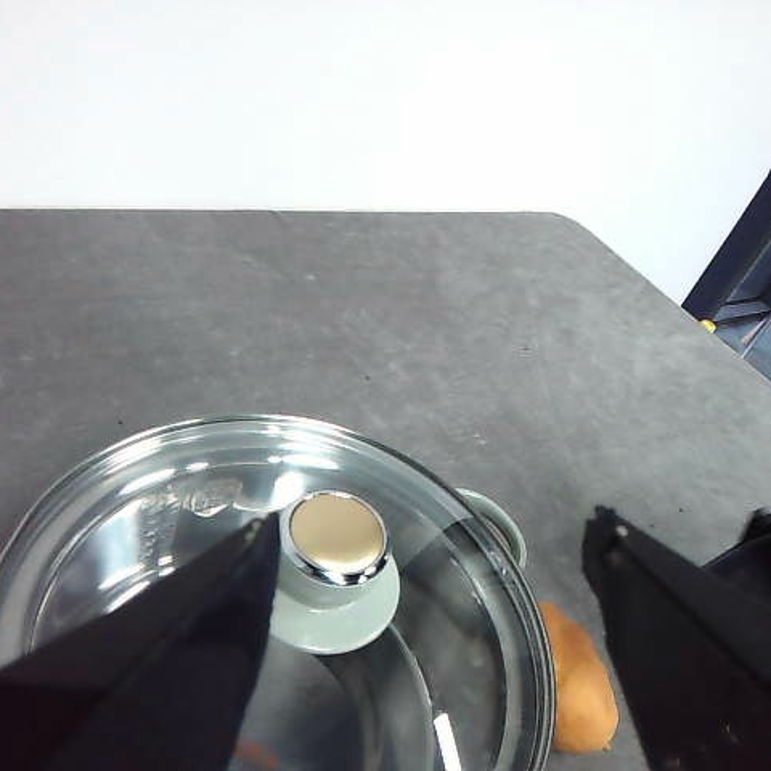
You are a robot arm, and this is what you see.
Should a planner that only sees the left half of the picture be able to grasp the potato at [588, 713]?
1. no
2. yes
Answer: 1
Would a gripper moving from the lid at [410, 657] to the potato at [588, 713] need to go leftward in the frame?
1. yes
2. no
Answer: 2
